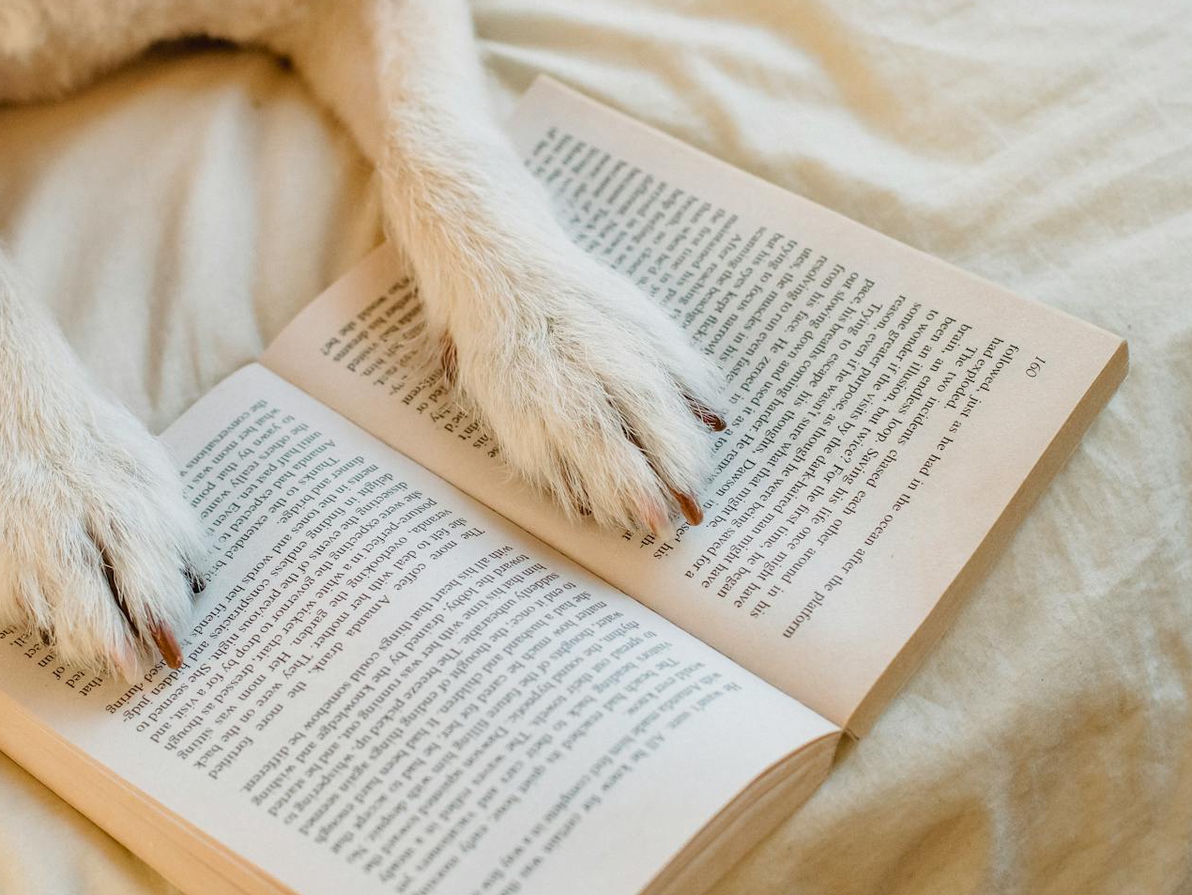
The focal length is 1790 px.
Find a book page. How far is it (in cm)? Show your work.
Pixel: (812, 404)
Edges: (358, 267), (1028, 498)
Size in the image = √((1028 - 358)² + (498 - 267)²) = 709 px
Real size ≈ 17.5 cm
Depth = focal length · real size / size in the image = 1790 · 17.5 / 709 = 44.2 cm
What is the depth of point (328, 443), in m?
0.447
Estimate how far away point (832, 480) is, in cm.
43.0
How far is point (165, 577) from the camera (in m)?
0.416
